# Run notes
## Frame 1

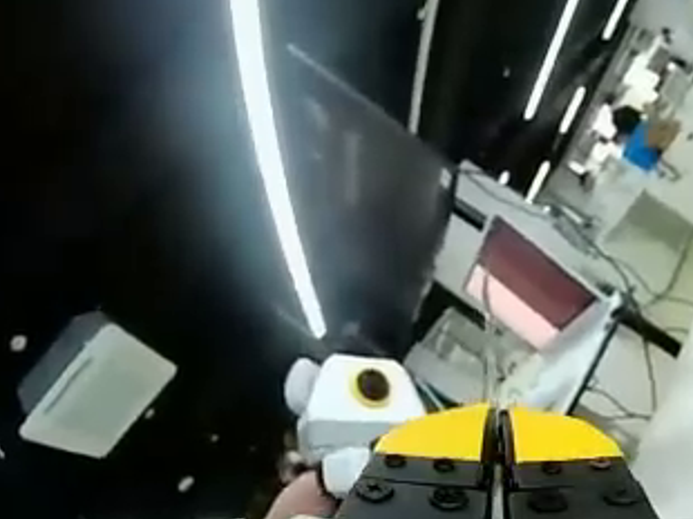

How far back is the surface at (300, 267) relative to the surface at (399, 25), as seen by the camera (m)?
Around 0.66 m.

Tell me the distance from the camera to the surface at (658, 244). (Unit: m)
Around 3.04 m.

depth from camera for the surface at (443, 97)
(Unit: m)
Around 3.97 m.

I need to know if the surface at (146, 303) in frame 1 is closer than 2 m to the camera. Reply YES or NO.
NO.

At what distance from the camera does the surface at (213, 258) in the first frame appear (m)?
Around 3.15 m.

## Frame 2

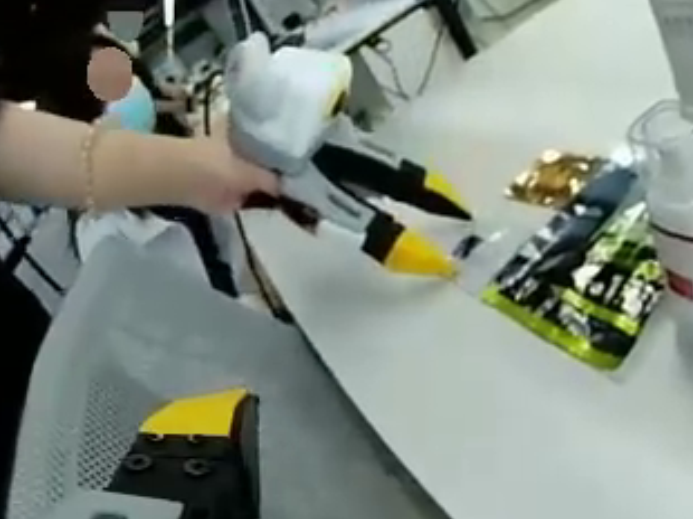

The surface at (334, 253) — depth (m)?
Around 0.46 m.

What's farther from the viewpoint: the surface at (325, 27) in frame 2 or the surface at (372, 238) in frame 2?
The surface at (325, 27) in frame 2.

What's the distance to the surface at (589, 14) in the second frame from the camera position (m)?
Around 0.56 m.

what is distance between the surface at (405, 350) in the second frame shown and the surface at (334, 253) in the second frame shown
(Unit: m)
Around 0.17 m.

